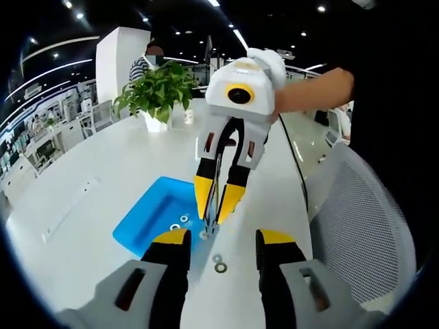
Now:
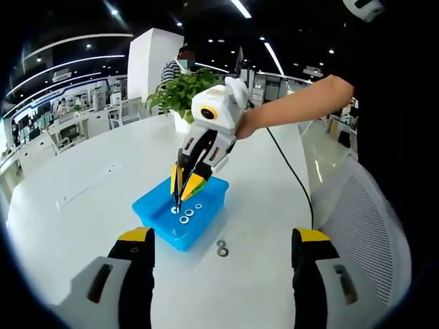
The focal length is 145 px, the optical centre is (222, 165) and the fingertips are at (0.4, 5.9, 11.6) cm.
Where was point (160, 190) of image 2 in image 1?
[141, 207]
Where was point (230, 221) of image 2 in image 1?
[222, 231]
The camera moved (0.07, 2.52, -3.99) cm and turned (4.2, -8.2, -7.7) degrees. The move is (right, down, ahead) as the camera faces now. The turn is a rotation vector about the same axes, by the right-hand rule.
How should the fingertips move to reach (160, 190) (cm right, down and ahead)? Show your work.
Match in image 1: (141, 207)
Lens distortion: too large to triangulate
Estimated depth ≈ 28.0 cm
Right of the camera ≈ -12.8 cm
Down from the camera ≈ 5.2 cm
From the fingertips = (right, down, depth) - fingertips = (-12.8, 5.2, 28.0) - (0.4, 5.9, 11.6) = (-13.2, -0.7, 16.4) cm
Between the fingers? no
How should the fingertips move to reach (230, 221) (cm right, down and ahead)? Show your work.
Match in image 1: (222, 231)
Lens distortion: small
Corrected for the turn = (222, 231) rotated by (-4.2, 8.2, 7.7) degrees = (233, 246)
Parallax in y = 246 - 221 = 25 px
Pixels from centre = 246 - 165 = 81 px
Depth = (focal length · move down - pixels from centre · move ahead) / parallax = (145 · 2.52 - 81 · (-3.99)) / 25 = (365.4 - (-323.19)) / 25 = 688.59 / 25 = 27.5 cm
Right of the camera ≈ 1.5 cm
Down from the camera ≈ 11.3 cm
From the fingertips = (right, down, depth) - fingertips = (1.5, 11.3, 27.5) - (0.4, 5.9, 11.6) = (1.1, 5.4, 15.9) cm
Between the fingers? no
